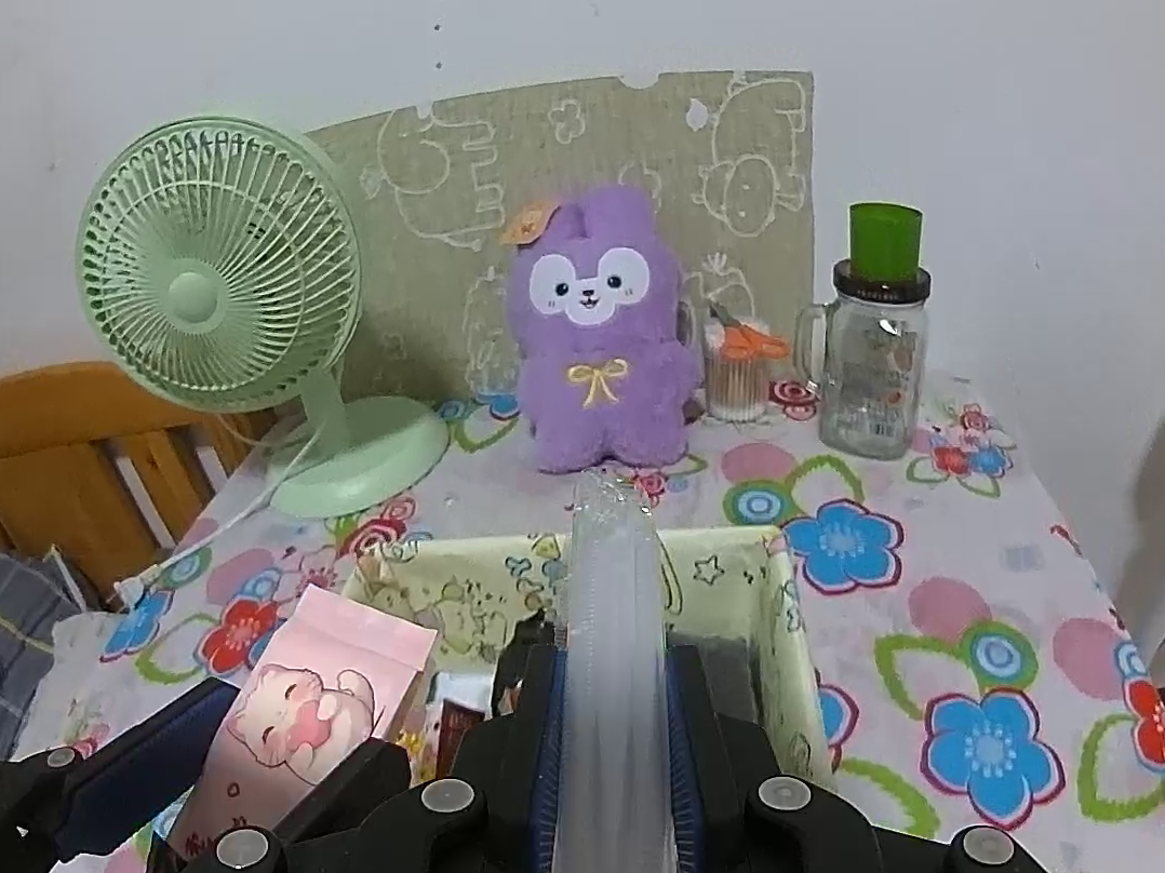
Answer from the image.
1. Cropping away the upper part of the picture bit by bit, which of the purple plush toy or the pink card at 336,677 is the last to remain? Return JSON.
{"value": "the pink card"}
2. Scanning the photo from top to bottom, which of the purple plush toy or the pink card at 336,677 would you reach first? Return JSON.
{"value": "the purple plush toy"}
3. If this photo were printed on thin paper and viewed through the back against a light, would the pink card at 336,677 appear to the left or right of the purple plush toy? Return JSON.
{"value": "right"}
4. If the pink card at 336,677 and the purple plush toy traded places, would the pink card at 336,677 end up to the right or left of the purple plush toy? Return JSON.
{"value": "right"}
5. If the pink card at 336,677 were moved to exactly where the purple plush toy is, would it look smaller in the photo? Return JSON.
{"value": "yes"}
